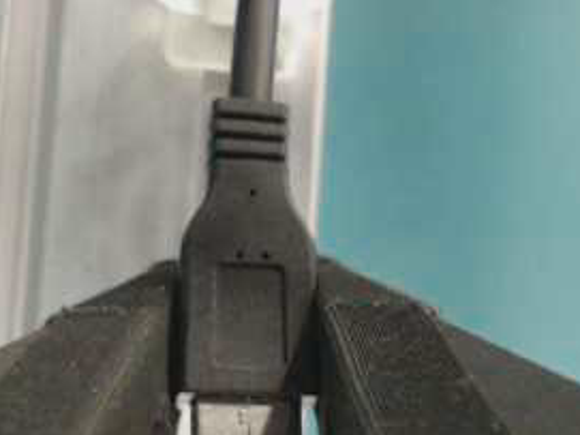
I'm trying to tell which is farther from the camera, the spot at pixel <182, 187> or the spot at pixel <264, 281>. the spot at pixel <182, 187>
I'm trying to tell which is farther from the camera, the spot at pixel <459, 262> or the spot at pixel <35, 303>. the spot at pixel <459, 262>
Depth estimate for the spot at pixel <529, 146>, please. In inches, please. 9.2 inches
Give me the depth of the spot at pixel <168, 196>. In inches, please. 8.0 inches
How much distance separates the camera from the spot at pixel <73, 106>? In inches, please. 8.0 inches
